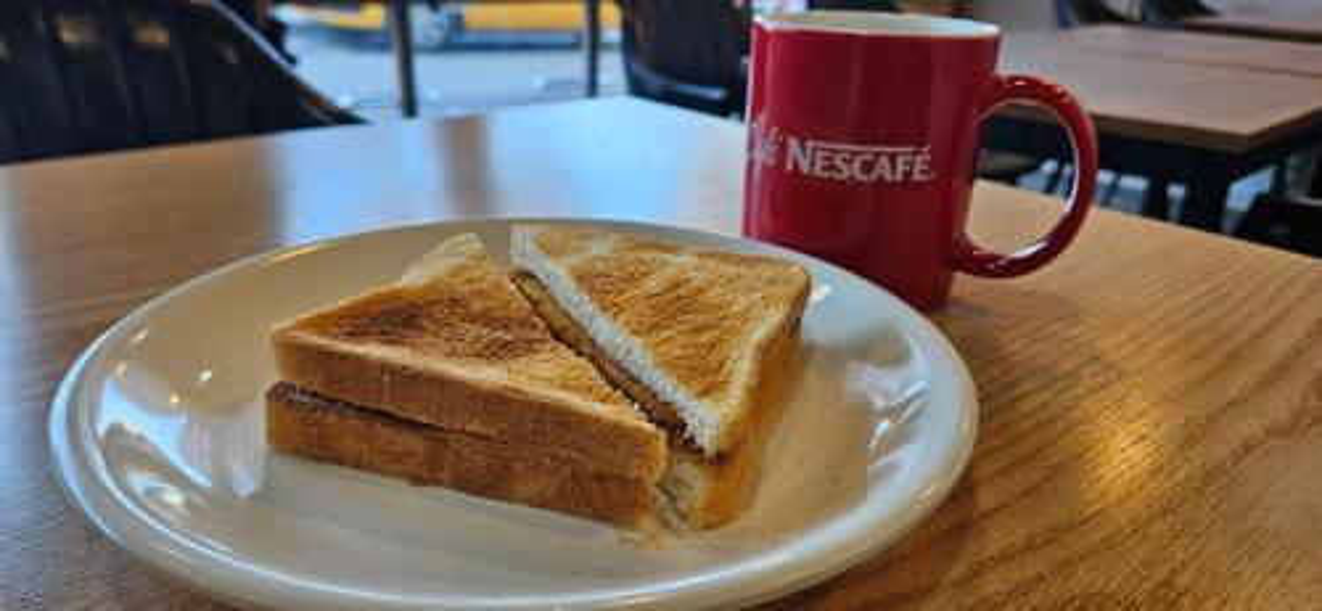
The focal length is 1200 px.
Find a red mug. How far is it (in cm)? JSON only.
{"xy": [889, 146], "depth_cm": 37.9}
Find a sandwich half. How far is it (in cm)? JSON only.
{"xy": [464, 395], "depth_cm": 30.7}
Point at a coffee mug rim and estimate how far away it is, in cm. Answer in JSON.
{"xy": [879, 25], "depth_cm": 41.2}
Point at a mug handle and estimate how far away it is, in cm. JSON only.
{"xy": [1080, 178], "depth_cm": 37.5}
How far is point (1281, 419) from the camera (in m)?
0.344
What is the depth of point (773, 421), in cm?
33.1
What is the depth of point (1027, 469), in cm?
32.0
